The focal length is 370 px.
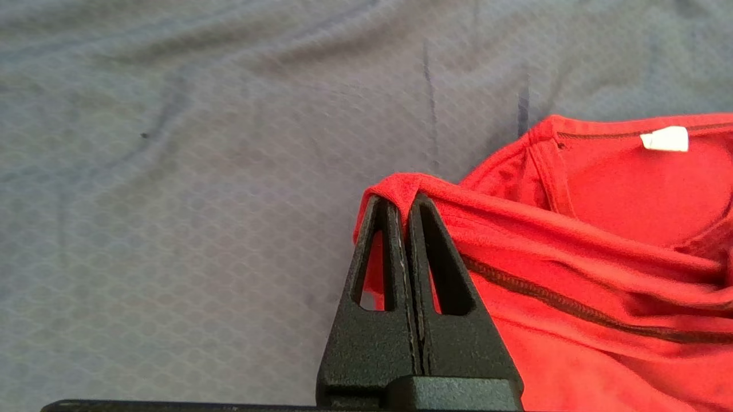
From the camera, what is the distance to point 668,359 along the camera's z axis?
7.38 inches

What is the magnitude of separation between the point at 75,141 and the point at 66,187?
2.2 cm

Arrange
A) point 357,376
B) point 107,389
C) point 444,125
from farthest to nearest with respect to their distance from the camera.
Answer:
1. point 444,125
2. point 107,389
3. point 357,376

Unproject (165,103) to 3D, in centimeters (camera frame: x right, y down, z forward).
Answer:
(-9.7, -5.2, 17.9)

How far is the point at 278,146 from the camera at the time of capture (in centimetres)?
19.0

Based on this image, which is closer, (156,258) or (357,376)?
(357,376)

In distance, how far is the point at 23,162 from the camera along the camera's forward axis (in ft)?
0.529

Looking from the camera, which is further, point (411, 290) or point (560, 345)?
point (560, 345)

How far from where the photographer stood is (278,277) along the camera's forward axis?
0.183m

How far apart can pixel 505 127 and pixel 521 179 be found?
3.7 cm

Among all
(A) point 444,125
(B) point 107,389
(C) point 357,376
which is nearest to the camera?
(C) point 357,376

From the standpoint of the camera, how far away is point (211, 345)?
0.173 meters

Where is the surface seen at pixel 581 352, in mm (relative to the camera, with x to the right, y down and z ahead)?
(105, 69, 180)

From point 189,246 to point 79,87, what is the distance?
0.088 metres

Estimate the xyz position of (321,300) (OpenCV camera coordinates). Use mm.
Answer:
(-22, 45, 188)

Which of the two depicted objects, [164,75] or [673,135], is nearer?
[164,75]

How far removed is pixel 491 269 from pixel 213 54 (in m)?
0.173

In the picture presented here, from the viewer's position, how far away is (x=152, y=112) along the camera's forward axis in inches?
6.99

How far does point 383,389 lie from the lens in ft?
0.234

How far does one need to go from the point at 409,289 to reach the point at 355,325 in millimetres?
17

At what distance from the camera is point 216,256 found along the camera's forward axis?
176 mm

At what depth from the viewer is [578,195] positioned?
0.721 ft

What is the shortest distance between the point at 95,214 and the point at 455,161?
0.181 meters
